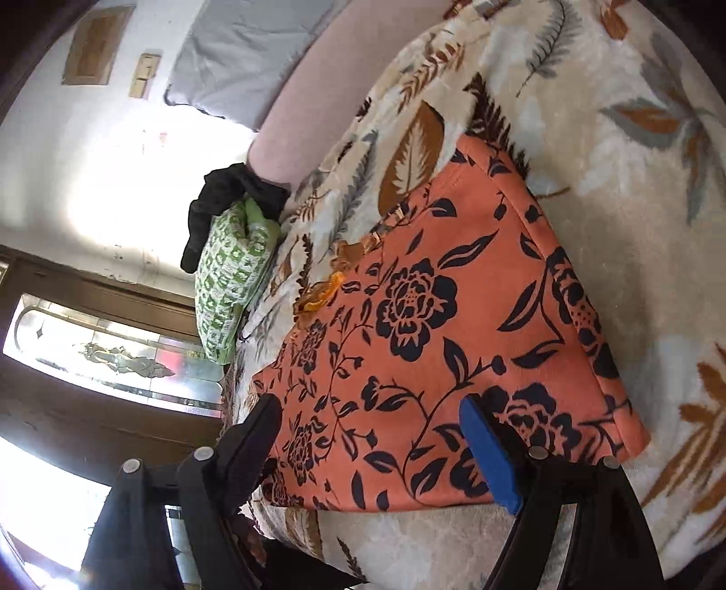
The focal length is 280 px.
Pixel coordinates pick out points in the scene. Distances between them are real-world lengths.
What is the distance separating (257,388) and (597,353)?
0.500m

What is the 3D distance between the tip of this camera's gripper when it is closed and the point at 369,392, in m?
0.089

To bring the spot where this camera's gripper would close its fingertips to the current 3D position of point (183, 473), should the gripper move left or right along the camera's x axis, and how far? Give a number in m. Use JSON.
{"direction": "left", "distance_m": 0.055}

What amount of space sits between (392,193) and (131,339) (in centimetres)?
136.1

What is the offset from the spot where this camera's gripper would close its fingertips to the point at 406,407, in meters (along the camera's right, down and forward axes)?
(0.025, 0.023, 0.051)

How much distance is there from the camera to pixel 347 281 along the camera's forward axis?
0.301 metres

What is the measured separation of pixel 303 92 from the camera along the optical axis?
43.7 cm

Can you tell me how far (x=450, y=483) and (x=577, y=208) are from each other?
7.24 inches

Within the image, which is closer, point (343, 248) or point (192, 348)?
point (343, 248)

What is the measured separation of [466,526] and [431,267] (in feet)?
0.601

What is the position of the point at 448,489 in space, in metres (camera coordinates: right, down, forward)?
(0.047, 0.098, 0.134)

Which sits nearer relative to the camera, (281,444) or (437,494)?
(437,494)

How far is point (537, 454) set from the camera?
0.071m

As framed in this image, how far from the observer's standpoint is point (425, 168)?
0.277 meters

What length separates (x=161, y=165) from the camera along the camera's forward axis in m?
0.693

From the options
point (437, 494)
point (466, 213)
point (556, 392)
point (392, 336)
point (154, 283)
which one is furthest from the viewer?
point (154, 283)

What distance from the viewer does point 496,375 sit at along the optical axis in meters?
0.138

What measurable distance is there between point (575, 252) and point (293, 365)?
1.120 ft

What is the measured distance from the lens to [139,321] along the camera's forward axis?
103.4cm

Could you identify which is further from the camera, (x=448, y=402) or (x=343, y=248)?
(x=343, y=248)

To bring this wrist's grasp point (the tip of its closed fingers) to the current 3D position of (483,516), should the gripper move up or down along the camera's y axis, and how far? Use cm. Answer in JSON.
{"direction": "down", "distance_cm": 8.7}

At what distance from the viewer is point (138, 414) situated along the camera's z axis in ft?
2.796

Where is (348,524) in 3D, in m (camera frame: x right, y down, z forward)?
(-0.020, 0.212, 0.229)

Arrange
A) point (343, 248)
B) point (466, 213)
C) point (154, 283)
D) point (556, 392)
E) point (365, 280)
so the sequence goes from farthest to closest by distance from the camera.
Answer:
point (154, 283)
point (343, 248)
point (365, 280)
point (466, 213)
point (556, 392)

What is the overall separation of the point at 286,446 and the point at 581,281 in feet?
1.208

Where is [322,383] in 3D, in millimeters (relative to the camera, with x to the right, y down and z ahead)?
(-48, 68, 288)

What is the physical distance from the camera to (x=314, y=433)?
0.270 meters
